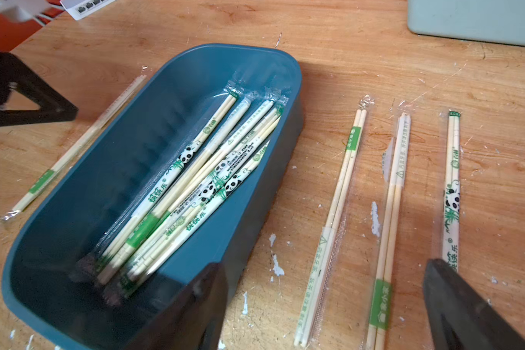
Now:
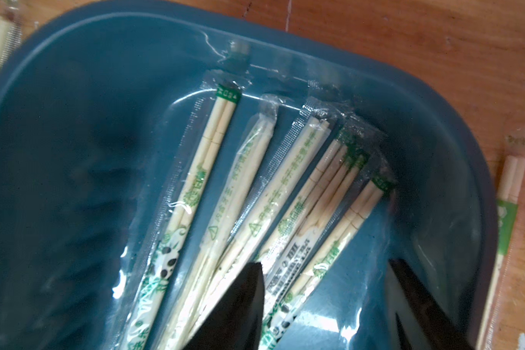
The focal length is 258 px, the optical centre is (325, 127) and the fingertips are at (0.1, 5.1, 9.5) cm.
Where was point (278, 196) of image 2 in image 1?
[244, 128]
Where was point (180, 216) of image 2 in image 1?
[199, 137]
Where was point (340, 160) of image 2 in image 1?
[274, 114]
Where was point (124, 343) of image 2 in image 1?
[152, 189]
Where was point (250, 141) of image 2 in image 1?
[238, 108]
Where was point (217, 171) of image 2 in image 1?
[222, 121]
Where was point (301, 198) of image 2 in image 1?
[254, 129]
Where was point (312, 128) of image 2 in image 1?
[265, 103]
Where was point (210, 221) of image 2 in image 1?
[213, 139]
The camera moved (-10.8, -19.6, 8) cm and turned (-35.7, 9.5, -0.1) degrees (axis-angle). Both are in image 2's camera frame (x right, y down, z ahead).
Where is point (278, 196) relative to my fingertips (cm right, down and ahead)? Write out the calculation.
Same point in image 1: (244, 128)
Lens distortion: small
Corrected for the turn = (244, 128) rotated by (35.7, -9.5, 0.1) degrees = (166, -66)
Parallax in y = -66 − 196 = -262 px
Pixels from centre = -66 − 127 = -193 px
Depth = (focal length × move down − pixels from centre × move ahead) / parallax = (258 × (-19.6) − (-193) × 8) / (-262) = (-5056.8 − (-1544)) / (-262) = -3512.8 / (-262) = 13.4 cm
Right of the camera ≈ -2.4 cm
Down from the camera ≈ 3.3 cm
From the fingertips = (right, down, depth) − fingertips = (-2.4, 3.3, 13.4) − (0.1, 5.1, 9.5) = (-2.5, -1.8, 3.9) cm
Would the fingertips close on that exact spot? no
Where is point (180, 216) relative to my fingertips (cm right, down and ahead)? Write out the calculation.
Same point in image 1: (199, 137)
Lens distortion: small
Corrected for the turn = (199, 137) rotated by (35.7, -9.5, 0.1) degrees = (104, -55)
Parallax in y = -55 − 216 = -271 px
Pixels from centre = -55 − 127 = -182 px
Depth = (focal length × move down − pixels from centre × move ahead) / parallax = (258 × (-19.6) − (-182) × 8) / (-271) = (-5056.8 − (-1456)) / (-271) = -3600.8 / (-271) = 13.3 cm
Right of the camera ≈ -7.5 cm
Down from the camera ≈ 4.3 cm
From the fingertips = (right, down, depth) − fingertips = (-7.5, 4.3, 13.3) − (0.1, 5.1, 9.5) = (-7.6, -0.8, 3.8) cm
Would the fingertips close on that exact spot? no
